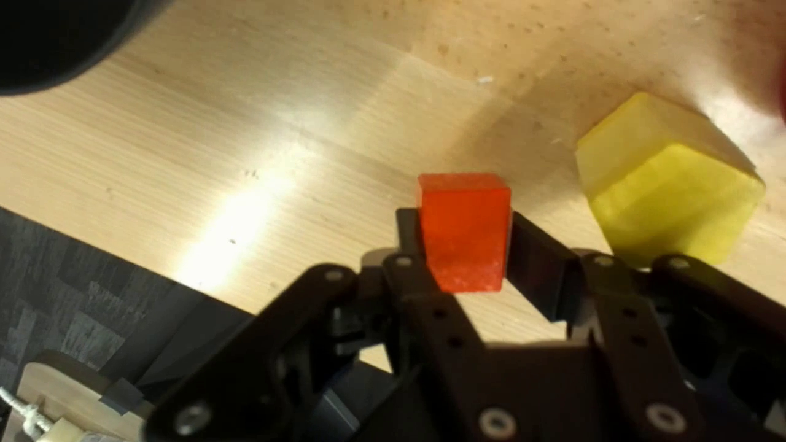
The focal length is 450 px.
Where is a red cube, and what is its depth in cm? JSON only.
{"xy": [465, 231], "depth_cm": 15.3}
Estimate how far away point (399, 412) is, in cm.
7.8
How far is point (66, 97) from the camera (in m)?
0.207
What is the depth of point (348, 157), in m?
0.186
